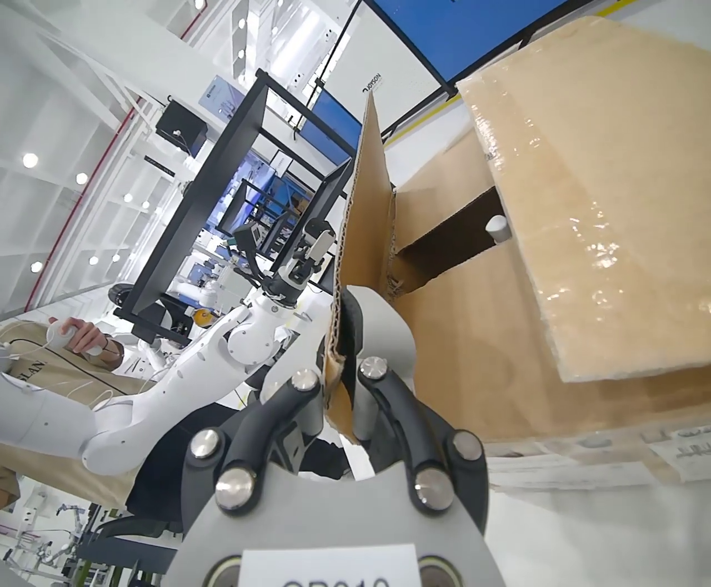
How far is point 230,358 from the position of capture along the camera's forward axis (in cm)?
45.7

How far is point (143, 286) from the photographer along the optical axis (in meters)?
0.716

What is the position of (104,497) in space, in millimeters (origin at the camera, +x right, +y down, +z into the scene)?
(-529, 444, 565)

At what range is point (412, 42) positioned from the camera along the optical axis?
2055mm

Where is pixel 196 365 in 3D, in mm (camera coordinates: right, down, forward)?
(-244, 117, 447)

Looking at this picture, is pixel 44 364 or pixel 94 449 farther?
pixel 44 364

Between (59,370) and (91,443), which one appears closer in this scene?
(91,443)

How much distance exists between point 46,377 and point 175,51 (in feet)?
13.771

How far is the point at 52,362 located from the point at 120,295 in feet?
3.300

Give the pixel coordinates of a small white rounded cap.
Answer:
(495, 227)

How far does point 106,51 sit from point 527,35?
4387 millimetres

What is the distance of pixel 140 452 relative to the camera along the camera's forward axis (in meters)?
0.472

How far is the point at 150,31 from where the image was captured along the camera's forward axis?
2864mm

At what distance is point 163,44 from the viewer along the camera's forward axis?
2946 millimetres

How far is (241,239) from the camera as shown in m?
0.420

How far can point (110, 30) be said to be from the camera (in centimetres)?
274.0

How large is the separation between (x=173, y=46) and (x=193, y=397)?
4.451 metres

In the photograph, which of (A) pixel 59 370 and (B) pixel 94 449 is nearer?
(B) pixel 94 449
